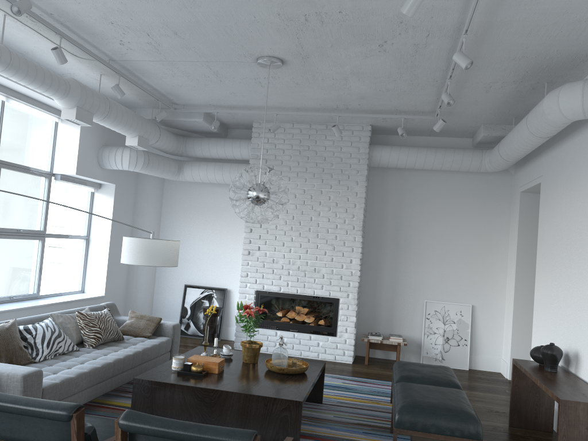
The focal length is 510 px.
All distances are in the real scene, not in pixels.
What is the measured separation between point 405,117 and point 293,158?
169 cm

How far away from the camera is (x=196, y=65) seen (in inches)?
202

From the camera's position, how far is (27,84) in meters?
4.54

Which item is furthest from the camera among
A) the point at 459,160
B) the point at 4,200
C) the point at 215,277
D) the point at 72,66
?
the point at 4,200

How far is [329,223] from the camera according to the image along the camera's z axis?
6.94 m

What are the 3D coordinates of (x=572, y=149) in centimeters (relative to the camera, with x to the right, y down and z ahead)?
(262, -67, 478)

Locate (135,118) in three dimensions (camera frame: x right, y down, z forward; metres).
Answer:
(-1.92, -1.24, 6.17)

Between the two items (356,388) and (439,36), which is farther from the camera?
(356,388)

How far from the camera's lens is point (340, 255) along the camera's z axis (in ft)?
22.5

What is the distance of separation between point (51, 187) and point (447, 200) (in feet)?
117

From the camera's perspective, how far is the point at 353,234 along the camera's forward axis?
270 inches

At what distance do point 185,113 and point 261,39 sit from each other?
2.86 meters

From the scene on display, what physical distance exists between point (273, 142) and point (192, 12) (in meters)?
3.31

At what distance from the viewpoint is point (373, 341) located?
6.76m

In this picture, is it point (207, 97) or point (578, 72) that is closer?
point (578, 72)

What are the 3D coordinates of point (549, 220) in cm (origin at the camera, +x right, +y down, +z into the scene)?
(268, 0, 535)

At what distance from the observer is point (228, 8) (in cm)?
380

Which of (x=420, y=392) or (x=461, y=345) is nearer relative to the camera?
(x=420, y=392)

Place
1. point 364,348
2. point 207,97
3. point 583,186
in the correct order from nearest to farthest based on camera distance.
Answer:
1. point 583,186
2. point 207,97
3. point 364,348

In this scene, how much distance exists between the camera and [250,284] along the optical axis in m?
7.08

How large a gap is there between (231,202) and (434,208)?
143 inches

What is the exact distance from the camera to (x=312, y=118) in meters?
6.86

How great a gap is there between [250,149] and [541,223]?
3838mm
